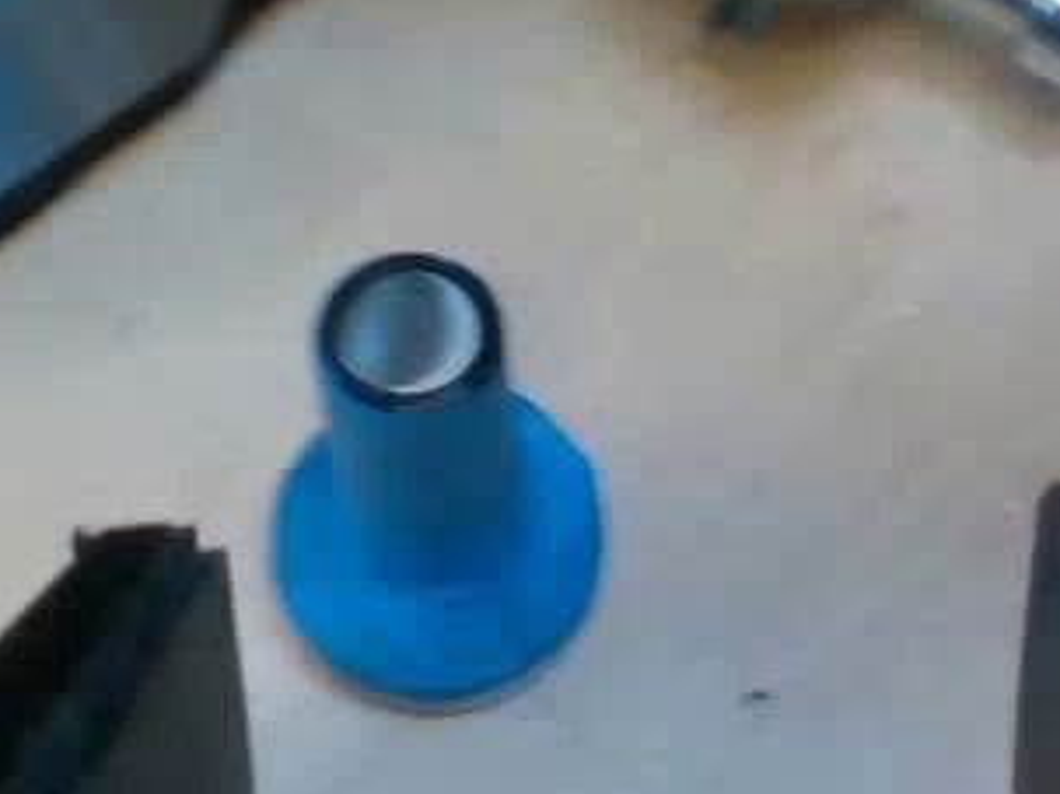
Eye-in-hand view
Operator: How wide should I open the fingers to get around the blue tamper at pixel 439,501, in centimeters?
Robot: About 4.8 centimeters.
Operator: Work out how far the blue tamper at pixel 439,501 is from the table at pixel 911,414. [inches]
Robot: About 3.8 inches.
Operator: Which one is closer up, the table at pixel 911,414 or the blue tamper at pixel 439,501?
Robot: The blue tamper.
